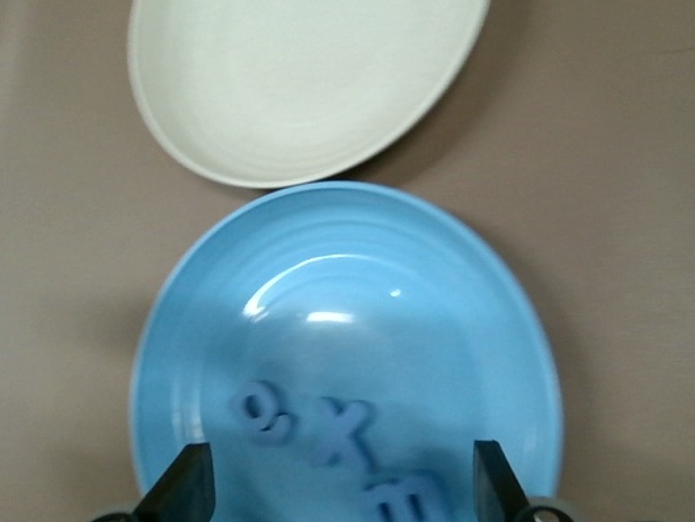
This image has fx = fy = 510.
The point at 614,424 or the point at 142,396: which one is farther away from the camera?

the point at 142,396

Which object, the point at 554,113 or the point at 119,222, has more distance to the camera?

the point at 119,222

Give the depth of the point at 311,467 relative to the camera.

23.2 cm

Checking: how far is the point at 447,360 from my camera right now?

21.4 cm

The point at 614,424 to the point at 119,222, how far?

28.1 cm

